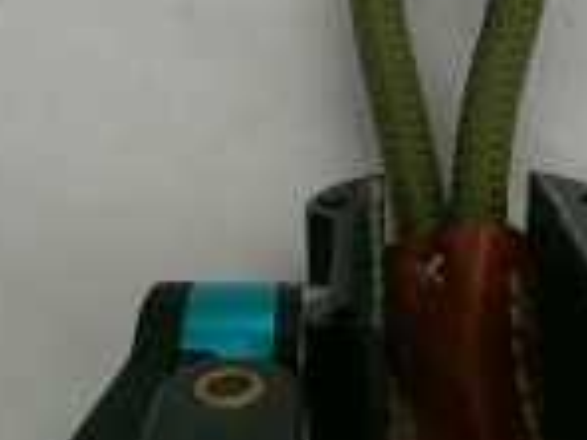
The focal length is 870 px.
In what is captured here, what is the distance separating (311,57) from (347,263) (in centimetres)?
5.4

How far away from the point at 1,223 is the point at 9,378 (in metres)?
0.02

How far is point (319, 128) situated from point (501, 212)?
0.130ft

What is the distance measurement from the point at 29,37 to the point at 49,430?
0.06 m

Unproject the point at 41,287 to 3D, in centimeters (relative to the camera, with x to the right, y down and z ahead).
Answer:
(-3.6, 1.0, 12.9)

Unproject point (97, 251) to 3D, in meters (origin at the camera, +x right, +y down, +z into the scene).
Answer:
(-0.028, 0.005, 0.128)

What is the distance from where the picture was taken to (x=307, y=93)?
12.7 cm

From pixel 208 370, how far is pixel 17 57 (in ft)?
0.27

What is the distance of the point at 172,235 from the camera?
4.99 inches

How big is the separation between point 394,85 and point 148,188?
0.05m

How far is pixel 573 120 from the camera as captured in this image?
4.68 inches

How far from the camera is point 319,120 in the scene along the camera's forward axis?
0.13 meters

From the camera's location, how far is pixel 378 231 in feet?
0.30

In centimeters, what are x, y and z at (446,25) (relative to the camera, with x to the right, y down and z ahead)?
(2.3, -2.9, 12.6)

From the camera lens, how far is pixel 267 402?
0.07 meters

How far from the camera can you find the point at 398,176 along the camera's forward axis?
9.7 cm

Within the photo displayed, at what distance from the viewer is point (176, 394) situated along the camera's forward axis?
70mm

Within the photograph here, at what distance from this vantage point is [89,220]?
0.13 meters
